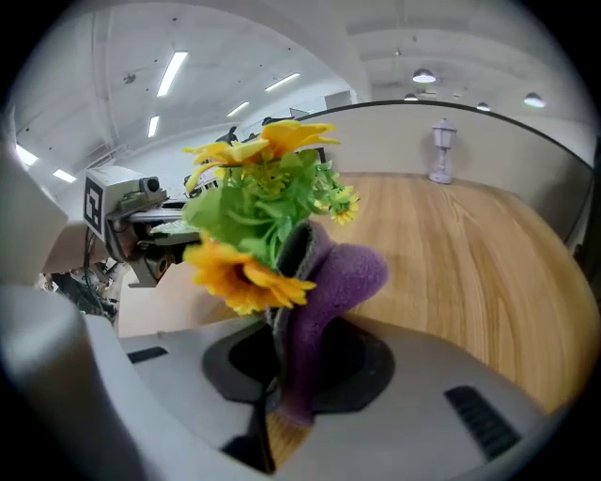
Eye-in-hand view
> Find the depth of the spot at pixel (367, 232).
roughly 21.7 centimetres
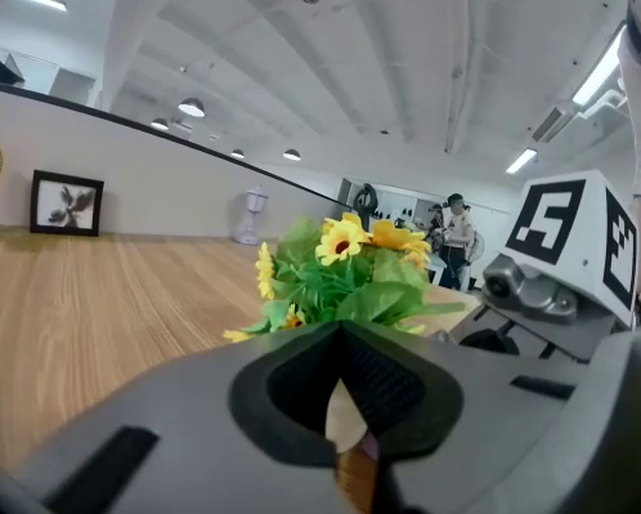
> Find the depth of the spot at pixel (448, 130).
roughly 314.8 centimetres
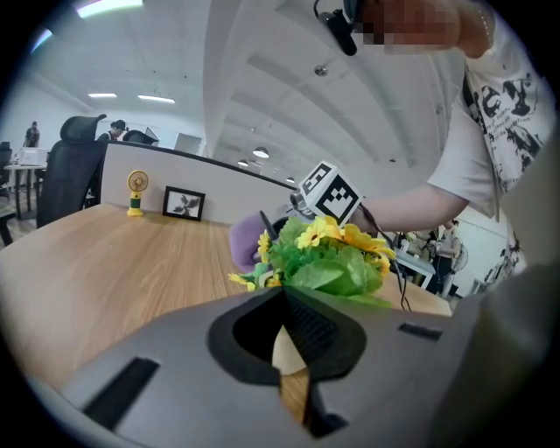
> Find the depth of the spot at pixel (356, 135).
roughly 325.6 centimetres
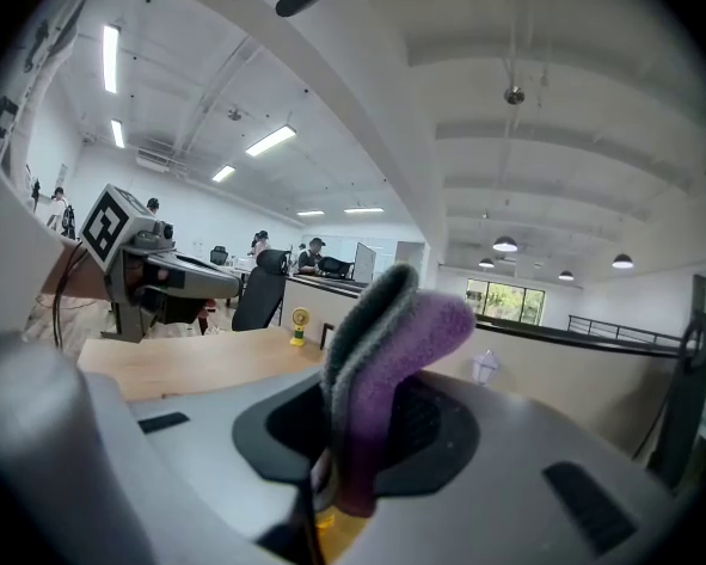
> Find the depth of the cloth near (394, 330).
roughly 6.4 centimetres
